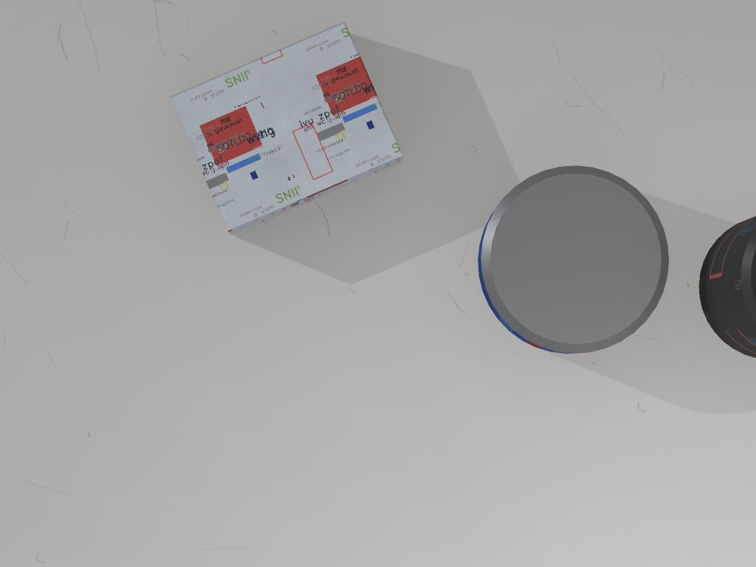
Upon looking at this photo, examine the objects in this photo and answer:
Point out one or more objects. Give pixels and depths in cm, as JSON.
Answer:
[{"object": "can", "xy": [573, 260], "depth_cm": 86.6}]

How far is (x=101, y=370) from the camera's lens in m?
0.899

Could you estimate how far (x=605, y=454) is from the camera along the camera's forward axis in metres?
0.897

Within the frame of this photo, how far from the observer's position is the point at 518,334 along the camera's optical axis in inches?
34.38

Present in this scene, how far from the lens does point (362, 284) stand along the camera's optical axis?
2.954 feet

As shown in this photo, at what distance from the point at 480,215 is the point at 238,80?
0.129m

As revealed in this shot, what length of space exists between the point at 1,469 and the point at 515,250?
0.852ft

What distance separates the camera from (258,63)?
875 millimetres

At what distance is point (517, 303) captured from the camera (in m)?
0.865

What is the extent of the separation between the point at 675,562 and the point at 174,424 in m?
0.242

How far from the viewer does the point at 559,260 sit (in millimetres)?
866

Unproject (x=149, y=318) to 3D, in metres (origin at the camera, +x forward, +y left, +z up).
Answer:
(0.900, 0.107, -0.016)

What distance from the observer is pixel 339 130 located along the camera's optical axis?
0.874 meters

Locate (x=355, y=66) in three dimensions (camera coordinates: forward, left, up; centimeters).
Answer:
(87.5, 1.0, 9.9)

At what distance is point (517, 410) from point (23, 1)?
301mm
